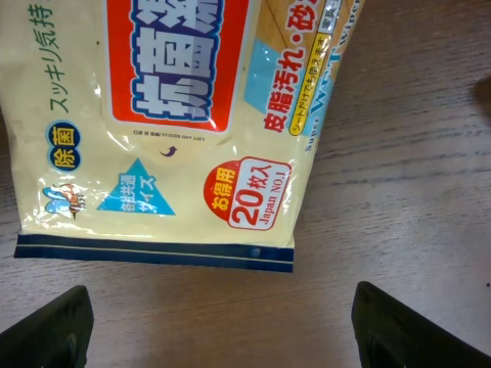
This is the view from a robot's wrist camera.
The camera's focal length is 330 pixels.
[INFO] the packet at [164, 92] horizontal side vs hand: Left
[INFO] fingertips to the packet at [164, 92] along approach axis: 4.8 centimeters
